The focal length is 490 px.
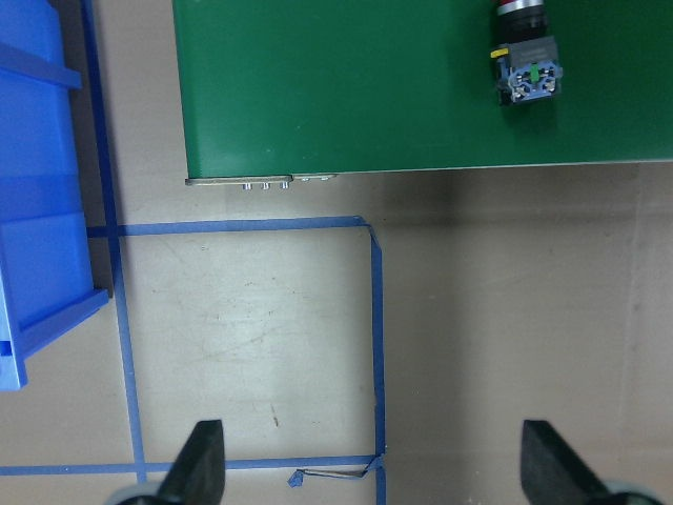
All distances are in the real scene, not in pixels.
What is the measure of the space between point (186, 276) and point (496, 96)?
0.305 metres

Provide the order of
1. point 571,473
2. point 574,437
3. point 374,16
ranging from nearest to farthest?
point 571,473
point 374,16
point 574,437

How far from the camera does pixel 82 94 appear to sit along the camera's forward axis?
1.384ft

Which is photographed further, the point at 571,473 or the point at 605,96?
the point at 605,96

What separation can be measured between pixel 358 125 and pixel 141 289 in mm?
253

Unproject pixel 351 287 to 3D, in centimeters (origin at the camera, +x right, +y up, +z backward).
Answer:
(1.2, -3.1, -45.5)

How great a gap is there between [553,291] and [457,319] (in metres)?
0.092

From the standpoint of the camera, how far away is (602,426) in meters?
0.482

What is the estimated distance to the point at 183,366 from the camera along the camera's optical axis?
46.7cm

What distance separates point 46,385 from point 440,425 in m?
0.384

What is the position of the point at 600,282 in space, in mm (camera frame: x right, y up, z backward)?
(245, -26, -456)

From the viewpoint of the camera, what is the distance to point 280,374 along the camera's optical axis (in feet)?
1.540

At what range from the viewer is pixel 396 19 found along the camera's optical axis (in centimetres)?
35.0

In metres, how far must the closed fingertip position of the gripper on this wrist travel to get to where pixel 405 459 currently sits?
0.361

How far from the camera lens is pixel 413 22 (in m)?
0.351

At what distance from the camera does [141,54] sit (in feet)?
1.367

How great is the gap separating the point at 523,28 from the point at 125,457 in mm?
514

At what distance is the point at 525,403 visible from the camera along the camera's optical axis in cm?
47.7

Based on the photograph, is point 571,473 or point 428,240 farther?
point 428,240

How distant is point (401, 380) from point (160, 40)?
37.5 centimetres

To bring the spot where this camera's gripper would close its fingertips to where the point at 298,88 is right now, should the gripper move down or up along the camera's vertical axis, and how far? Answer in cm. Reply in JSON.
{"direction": "up", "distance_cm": 17.9}

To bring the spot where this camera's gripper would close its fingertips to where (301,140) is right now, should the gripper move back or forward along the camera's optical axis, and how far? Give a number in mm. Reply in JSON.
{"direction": "forward", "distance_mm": 203}

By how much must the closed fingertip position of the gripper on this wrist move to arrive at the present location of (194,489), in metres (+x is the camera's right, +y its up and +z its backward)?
(-0.047, 0.002, 0.044)

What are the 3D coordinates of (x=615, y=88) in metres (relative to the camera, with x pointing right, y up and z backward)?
(0.204, 0.122, -0.358)

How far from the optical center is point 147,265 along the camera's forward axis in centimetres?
45.0

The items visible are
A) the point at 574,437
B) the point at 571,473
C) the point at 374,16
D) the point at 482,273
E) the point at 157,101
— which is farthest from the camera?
the point at 574,437

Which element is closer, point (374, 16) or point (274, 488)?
point (374, 16)
